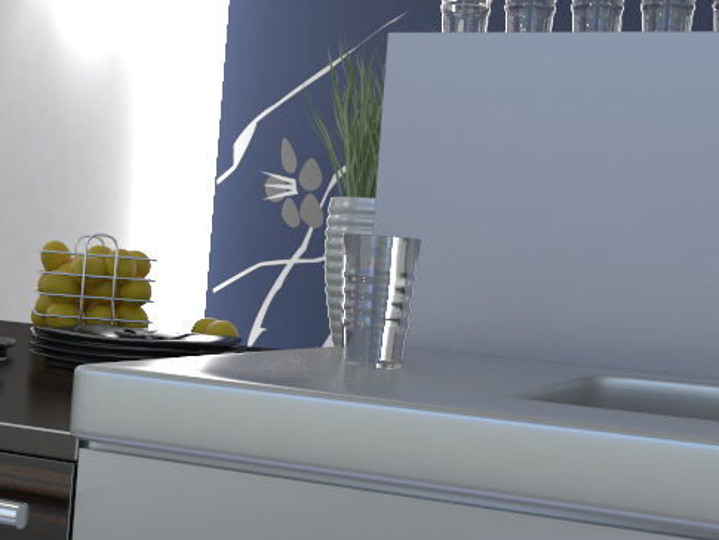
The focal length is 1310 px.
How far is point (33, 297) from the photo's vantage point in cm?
721

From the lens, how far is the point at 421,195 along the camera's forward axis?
165 centimetres

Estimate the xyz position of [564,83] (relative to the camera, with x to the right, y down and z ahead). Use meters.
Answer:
(0.24, -0.22, 1.60)

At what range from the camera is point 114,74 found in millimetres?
7914

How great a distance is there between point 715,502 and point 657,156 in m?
0.79

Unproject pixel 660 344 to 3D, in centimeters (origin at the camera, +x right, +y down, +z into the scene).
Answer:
(34, 9, 155)

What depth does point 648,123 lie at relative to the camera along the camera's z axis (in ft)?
5.14

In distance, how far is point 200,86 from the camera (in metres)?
9.08

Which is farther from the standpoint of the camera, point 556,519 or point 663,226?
point 663,226

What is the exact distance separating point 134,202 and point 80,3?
1.38 metres

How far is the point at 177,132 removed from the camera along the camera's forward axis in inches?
346

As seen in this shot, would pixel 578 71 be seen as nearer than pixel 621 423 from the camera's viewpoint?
No

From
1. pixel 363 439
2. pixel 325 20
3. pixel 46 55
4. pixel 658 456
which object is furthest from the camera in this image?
pixel 325 20

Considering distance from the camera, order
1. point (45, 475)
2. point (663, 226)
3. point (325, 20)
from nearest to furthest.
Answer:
1. point (45, 475)
2. point (663, 226)
3. point (325, 20)

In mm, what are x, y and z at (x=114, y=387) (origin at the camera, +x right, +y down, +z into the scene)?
(-180, 87, 957)

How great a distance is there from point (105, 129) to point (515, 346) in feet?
21.5

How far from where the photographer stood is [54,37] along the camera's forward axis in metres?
7.22

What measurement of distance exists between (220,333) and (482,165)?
0.62m

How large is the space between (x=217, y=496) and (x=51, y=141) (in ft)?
21.6

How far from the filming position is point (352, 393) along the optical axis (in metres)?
0.91

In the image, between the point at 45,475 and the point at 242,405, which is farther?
the point at 45,475

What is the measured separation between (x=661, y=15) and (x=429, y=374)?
0.64 meters

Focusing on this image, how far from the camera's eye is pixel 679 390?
1441mm
